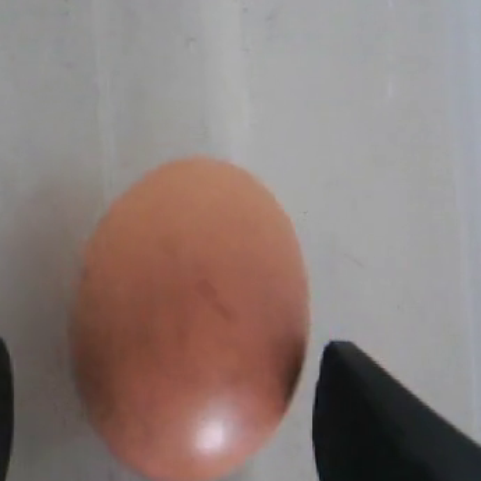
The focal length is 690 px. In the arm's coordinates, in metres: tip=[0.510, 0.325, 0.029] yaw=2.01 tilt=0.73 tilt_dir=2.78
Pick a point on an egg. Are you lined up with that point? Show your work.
Egg: pixel (190, 317)
Going straight down, the gripper lands at: (167, 388)
Error right in the image: about -0.005 m, ignoring height (the point only appears right of the landing spot because of the viewpoint)
Error up in the image: about 0.013 m
Image right, in the arm's axes = (cos(yaw), sin(yaw)) = (cos(2.01), sin(2.01)) = (-0.425, 0.905)
Image up, in the arm's axes = (-sin(yaw), cos(yaw)) = (-0.905, -0.425)
Move = error right * image right + error up * image up = -0.005 * (-0.425, 0.905) + 0.013 * (-0.905, -0.425) = (-0.010, -0.010) m
New position = tip + move = (0.510, 0.325) + (-0.010, -0.010) = (0.500, 0.315) m
Length of the move = sqrt((-0.010)^2 + (-0.010)^2) = 0.014 m
Lined up (within 0.02 m)? 0.014 < 0.02, so yes
